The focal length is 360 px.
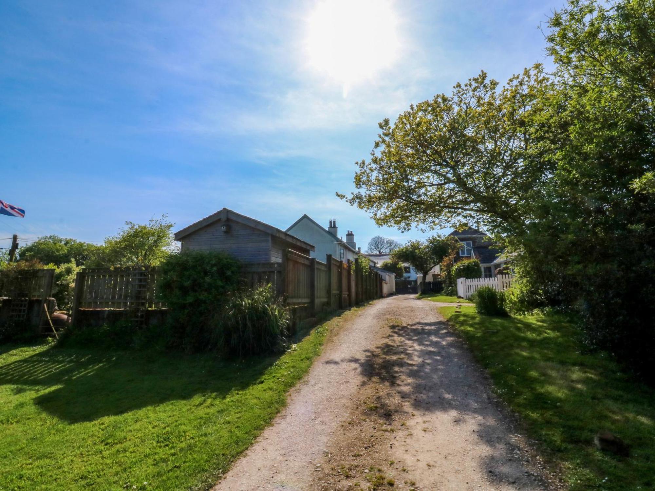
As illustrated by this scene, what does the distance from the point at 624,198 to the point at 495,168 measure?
792 centimetres

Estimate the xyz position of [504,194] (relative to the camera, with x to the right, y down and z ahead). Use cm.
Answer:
(649, -186, 1336)

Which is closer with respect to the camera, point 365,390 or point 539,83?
point 365,390

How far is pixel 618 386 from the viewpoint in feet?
18.2

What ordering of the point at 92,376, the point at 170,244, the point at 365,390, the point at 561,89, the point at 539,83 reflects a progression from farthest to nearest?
the point at 170,244
the point at 539,83
the point at 561,89
the point at 92,376
the point at 365,390

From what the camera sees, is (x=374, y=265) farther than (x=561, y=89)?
Yes

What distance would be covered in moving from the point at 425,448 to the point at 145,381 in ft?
17.1

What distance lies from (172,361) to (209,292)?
5.64 feet

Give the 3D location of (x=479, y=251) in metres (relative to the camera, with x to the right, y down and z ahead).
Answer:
(17.76, 0.75, 42.53)

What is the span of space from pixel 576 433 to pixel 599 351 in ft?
12.0

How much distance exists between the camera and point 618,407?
4.82 meters

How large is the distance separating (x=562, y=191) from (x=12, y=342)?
14906 millimetres

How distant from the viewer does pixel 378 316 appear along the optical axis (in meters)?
13.1

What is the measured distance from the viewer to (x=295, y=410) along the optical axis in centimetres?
521

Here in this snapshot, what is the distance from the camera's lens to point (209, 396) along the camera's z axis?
18.9 ft

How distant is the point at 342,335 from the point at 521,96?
10826 mm

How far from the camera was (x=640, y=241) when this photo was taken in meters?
5.57

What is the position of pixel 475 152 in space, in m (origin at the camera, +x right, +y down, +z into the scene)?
(5.66, -3.57, 13.91)

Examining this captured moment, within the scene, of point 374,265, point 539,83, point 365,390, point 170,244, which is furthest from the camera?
point 374,265

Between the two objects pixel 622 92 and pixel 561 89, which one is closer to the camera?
pixel 622 92

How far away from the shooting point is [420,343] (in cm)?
883

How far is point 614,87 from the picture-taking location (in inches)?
280

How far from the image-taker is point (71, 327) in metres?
10.4
